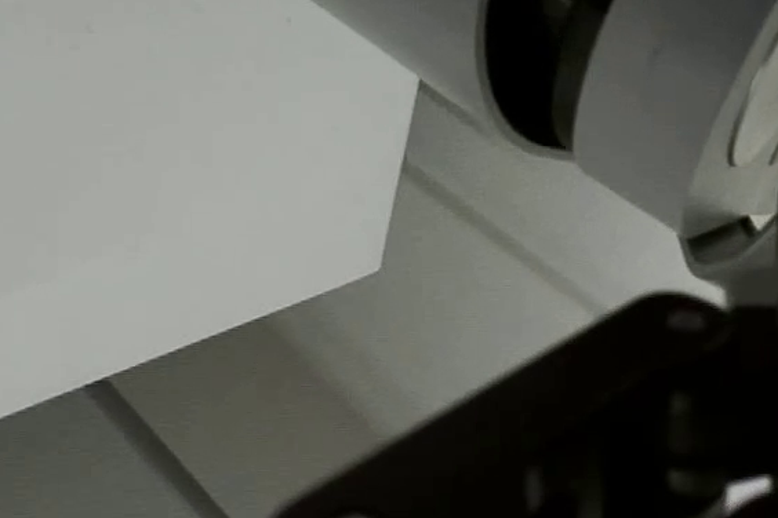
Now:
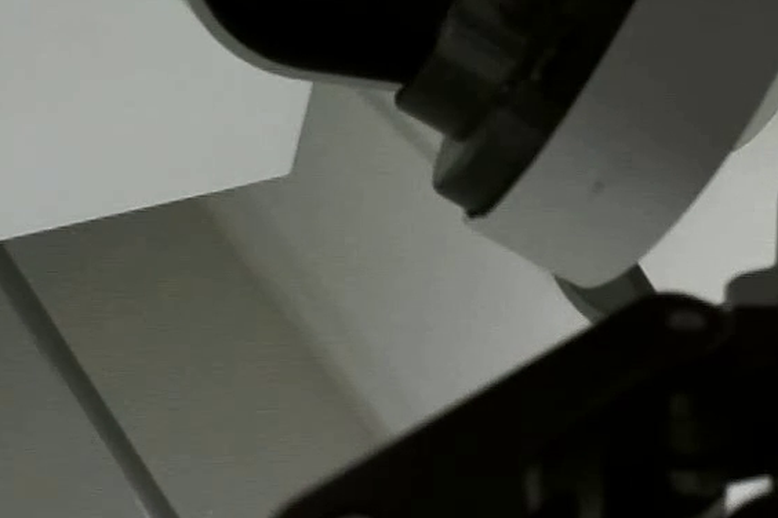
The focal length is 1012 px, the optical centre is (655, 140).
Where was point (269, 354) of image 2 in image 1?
[346, 452]
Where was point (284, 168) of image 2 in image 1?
[374, 265]
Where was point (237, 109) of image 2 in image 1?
[335, 213]
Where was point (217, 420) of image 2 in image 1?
out of view
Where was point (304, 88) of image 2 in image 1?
[393, 185]
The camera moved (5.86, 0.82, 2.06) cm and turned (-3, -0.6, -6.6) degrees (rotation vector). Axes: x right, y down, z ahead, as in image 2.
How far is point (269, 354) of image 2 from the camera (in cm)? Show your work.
In image 1: (346, 452)
Lens distortion: small
With the camera's turn undone = (346, 452) rotated by (3, 0.6, 6.6) degrees = (331, 358)
Disparity in x = 331 - 269 = 62 px
Pixels from centre = 331 - 655 = -324 px
Depth = (focal length * move right - pixels from centre * move ahead) / disparity = (1012 * 5.86 - (-324) * 2.06) / 62 = (5930.32 - (-667.44)) / 62 = 6597.76 / 62 = 106.4 cm
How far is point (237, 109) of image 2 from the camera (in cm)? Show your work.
In image 1: (335, 213)
Lens distortion: small
With the camera's turn undone = (335, 213) rotated by (3, 0.6, 6.6) degrees = (344, 123)
Disparity in x = 344 - 237 = 107 px
Pixels from centre = 344 - 655 = -311 px
Depth = (focal length * move right - pixels from centre * move ahead) / disparity = (1012 * 5.86 - (-311) * 2.06) / 107 = (5930.32 - (-640.66)) / 107 = 6570.98 / 107 = 61.4 cm
